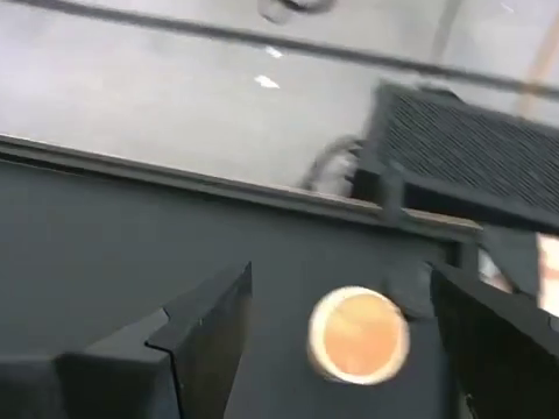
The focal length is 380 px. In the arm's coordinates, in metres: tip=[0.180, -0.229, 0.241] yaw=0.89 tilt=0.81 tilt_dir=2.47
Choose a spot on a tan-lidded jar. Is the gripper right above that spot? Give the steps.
Tan-lidded jar: pixel (358, 329)
Spot straight below the gripper: (327, 339)
Gap right in the image ≈ 0.019 m
Gap up in the image ≈ 0.005 m
Image right, in the arm's axes = (cos(yaw), sin(yaw)) = (cos(0.89), sin(0.89)) = (0.629, 0.777)
Image up, in the arm's axes = (-sin(yaw), cos(yaw)) = (-0.777, 0.629)
Move = gap right × image right + gap up × image up = 0.019 × (0.629, 0.777) + 0.005 × (-0.777, 0.629) = (0.008, 0.018) m
New position = tip + move = (0.180, -0.229) + (0.008, 0.018) = (0.188, -0.211) m
Length of the move = √(0.008² + 0.018²) = 0.01970 m
Lined up (within 0.02 m)? 0.01970 < 0.02, so yes
